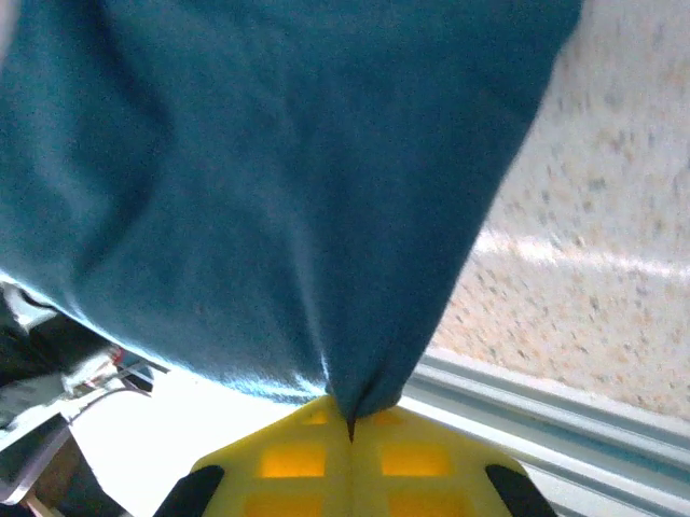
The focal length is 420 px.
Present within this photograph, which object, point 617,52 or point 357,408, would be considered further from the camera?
point 617,52

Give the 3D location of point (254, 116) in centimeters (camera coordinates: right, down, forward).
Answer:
(-4.2, -6.7, 19.2)

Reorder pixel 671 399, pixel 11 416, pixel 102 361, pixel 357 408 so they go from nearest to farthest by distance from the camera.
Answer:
pixel 357 408 < pixel 671 399 < pixel 11 416 < pixel 102 361

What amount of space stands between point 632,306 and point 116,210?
0.235 m

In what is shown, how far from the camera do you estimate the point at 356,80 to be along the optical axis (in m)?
0.169

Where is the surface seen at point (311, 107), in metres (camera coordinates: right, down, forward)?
(-0.015, -0.067, 0.181)

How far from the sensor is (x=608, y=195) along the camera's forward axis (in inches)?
5.98

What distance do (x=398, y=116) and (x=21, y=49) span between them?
8.03 inches

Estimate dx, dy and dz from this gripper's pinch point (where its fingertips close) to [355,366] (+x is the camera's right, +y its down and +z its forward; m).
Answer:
(0.001, -0.010, 0.006)

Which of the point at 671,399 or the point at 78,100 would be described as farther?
the point at 78,100

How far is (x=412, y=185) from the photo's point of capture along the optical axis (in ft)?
0.531

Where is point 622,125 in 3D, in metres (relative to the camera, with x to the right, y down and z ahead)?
(0.093, -0.046, 0.141)

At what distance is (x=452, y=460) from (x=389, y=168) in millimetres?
120

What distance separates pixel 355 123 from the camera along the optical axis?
0.172 metres

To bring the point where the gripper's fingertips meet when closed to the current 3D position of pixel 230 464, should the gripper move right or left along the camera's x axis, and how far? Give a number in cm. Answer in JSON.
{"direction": "left", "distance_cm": 1.9}

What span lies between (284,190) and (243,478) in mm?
138

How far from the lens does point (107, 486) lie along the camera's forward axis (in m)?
0.844

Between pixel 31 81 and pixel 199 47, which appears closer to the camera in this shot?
pixel 199 47

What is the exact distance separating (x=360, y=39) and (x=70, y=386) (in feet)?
1.304

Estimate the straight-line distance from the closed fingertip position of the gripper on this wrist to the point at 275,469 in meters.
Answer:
0.025

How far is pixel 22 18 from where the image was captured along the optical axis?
0.216m

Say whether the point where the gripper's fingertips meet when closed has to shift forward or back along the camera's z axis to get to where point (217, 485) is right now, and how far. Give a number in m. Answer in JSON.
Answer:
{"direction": "back", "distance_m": 0.035}

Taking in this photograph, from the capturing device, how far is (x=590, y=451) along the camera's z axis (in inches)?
7.96

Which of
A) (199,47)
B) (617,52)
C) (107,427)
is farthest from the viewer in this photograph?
(107,427)

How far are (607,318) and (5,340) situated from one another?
439 millimetres

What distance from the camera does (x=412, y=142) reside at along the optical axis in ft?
0.531

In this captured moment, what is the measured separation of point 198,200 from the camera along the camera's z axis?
0.657 feet
